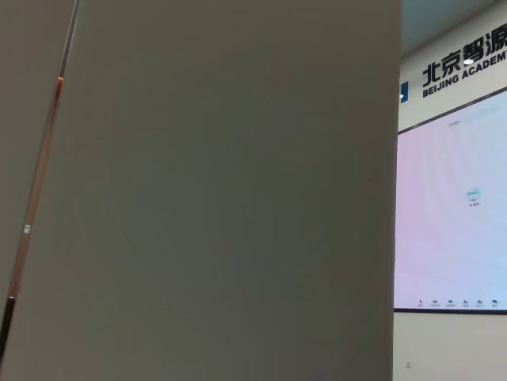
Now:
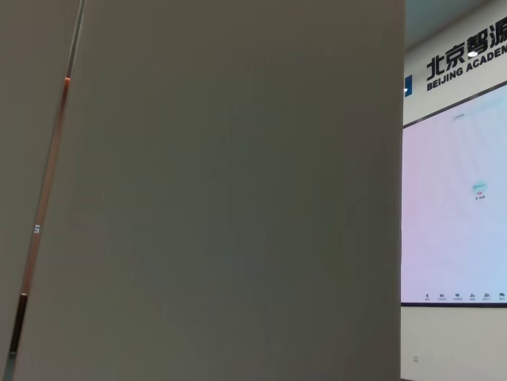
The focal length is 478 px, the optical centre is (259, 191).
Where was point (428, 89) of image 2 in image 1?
[424, 95]
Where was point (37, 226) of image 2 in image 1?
[27, 226]
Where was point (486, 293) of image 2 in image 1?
[479, 299]
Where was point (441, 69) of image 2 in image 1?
[437, 76]
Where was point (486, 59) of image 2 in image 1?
[482, 67]
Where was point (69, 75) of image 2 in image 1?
[62, 74]
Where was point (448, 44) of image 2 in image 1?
[445, 52]
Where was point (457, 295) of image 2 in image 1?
[450, 302]
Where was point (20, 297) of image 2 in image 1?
[8, 300]
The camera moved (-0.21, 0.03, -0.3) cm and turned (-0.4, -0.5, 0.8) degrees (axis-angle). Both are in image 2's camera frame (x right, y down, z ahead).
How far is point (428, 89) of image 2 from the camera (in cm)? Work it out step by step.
Match in image 1: (424, 95)
Lens distortion: small
With the camera's turn undone = (424, 95) rotated by (0.4, 0.5, -0.8) degrees = (428, 89)
Parallax in x = 428 - 428 = 0 px, too small to triangulate
Estimated depth ≈ 614.2 cm
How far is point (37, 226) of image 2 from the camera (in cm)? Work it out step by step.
Match in image 1: (27, 226)
Lens distortion: small
With the camera's turn undone = (27, 226) rotated by (0.4, 0.5, -0.8) degrees = (33, 226)
Parallax in x = 33 - 37 = -4 px, too small to triangulate
Estimated depth ≈ 40.1 cm
